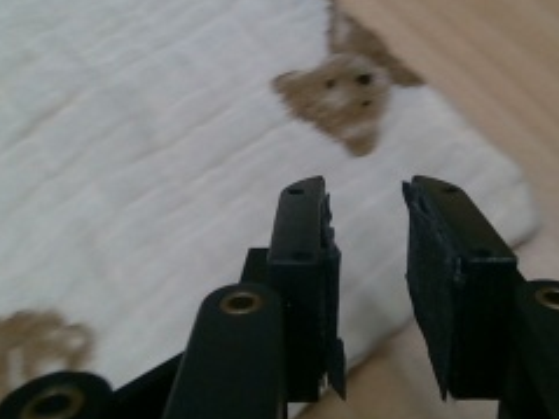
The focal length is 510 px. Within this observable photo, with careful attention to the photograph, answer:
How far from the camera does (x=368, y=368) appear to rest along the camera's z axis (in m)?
0.126

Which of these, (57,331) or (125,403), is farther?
(57,331)

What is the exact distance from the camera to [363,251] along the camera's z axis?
0.450 ft

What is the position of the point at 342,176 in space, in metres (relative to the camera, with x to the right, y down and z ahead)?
(0.019, -0.010, 0.146)

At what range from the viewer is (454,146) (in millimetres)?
147

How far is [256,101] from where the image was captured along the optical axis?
0.160 m

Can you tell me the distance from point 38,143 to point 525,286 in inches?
5.67

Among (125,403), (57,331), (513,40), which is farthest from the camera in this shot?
(513,40)

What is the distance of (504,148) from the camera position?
0.476 ft

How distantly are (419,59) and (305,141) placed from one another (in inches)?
1.89

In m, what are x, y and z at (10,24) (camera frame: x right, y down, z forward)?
(-0.093, -0.064, 0.181)

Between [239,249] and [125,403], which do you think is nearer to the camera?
[125,403]

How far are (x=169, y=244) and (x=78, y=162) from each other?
0.131 ft

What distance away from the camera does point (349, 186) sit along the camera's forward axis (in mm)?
145

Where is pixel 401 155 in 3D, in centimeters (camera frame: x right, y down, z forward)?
(3.6, -1.6, 14.7)

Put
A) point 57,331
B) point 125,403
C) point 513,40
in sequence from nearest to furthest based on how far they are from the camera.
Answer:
point 125,403, point 57,331, point 513,40

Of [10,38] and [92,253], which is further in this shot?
[10,38]

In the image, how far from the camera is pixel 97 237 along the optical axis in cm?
14.6

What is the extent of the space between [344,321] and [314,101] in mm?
68

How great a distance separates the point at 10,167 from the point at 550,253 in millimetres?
157

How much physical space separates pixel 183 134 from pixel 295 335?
3.85 inches

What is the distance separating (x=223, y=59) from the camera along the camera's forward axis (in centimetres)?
16.7

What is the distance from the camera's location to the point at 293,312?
0.073 metres
